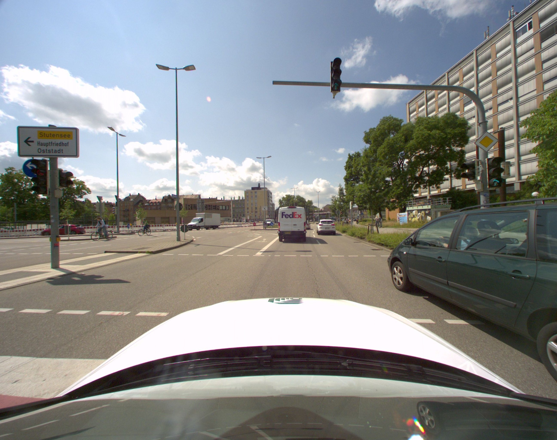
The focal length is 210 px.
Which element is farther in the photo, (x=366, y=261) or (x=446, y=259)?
(x=366, y=261)

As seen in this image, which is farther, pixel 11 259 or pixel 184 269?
pixel 11 259

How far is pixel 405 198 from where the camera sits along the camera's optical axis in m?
33.5

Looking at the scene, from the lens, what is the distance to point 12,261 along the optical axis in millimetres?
8069

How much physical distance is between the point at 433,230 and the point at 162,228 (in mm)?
44272

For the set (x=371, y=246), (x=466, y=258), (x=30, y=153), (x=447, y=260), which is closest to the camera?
(x=466, y=258)

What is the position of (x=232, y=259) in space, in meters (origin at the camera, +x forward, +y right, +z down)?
(8.40, -2.01, 1.62)

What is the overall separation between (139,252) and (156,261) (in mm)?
2661

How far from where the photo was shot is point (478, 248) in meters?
3.09

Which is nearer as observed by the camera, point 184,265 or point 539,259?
point 539,259

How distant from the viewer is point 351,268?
21.9 ft

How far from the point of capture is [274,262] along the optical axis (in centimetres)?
763

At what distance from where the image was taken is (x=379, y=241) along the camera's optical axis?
12.1m

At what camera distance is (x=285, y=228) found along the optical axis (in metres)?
14.3

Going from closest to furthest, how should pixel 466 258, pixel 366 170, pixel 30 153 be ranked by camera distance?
pixel 466 258 → pixel 30 153 → pixel 366 170

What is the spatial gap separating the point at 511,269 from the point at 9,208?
347 feet

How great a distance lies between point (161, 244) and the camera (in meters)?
12.4

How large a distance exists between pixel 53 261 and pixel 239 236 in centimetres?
1354

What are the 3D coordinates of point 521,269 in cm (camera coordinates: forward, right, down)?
(218, 249, 52)

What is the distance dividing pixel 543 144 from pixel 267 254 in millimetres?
11129

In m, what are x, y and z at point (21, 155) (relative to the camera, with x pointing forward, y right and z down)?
(6.64, -8.31, -1.99)

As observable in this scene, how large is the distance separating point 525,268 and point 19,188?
10334cm

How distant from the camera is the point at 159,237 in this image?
62.3ft
